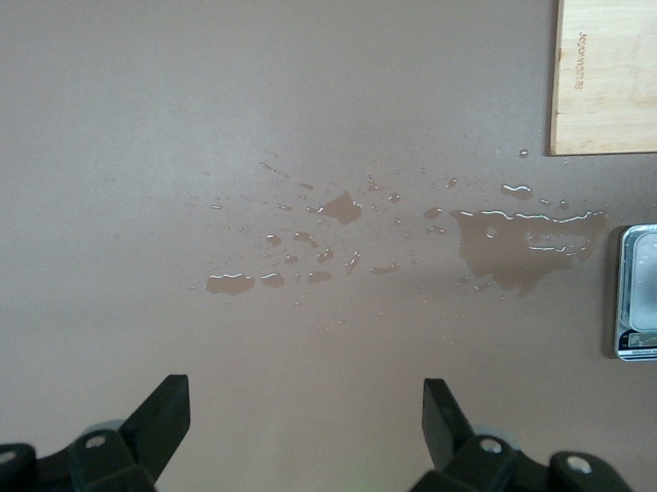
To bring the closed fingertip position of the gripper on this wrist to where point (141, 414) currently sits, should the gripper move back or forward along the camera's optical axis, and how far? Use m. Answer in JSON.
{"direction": "back", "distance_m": 0.045}

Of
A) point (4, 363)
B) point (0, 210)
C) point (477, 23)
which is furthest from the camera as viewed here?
point (4, 363)

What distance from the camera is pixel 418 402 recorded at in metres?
0.63

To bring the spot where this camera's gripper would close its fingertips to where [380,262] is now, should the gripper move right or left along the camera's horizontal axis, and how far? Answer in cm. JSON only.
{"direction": "right", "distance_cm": 8.2}

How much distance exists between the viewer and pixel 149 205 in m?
0.58

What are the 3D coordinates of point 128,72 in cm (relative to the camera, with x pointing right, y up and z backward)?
(-28.1, 24.7, -54.6)

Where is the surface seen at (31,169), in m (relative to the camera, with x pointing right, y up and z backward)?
(-0.436, 0.117, -0.572)

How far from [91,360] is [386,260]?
48.9cm

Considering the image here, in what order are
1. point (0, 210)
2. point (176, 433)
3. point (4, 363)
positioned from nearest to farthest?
point (176, 433) < point (0, 210) < point (4, 363)

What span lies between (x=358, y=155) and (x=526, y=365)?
1.350ft

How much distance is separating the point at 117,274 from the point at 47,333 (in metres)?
0.15

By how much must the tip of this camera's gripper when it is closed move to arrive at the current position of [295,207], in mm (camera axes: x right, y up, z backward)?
(-43, 124, -411)

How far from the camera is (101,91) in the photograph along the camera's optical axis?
21.69 inches

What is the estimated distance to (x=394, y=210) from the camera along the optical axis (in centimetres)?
57.3

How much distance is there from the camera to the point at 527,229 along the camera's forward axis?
1.884 feet

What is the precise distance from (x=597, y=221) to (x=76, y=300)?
78.8cm

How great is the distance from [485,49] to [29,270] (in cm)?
73.5

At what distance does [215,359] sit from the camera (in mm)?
621

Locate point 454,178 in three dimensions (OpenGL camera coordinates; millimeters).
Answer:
(174, 102, -563)

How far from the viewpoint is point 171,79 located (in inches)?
21.51

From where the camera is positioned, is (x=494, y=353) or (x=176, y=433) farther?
(x=494, y=353)

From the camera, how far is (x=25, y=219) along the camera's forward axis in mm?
586

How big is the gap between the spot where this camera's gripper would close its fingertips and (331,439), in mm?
536

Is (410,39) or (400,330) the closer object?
(410,39)

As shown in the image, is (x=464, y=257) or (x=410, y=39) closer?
(x=410, y=39)

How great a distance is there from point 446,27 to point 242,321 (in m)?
0.51

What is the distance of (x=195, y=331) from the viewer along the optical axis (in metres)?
0.61
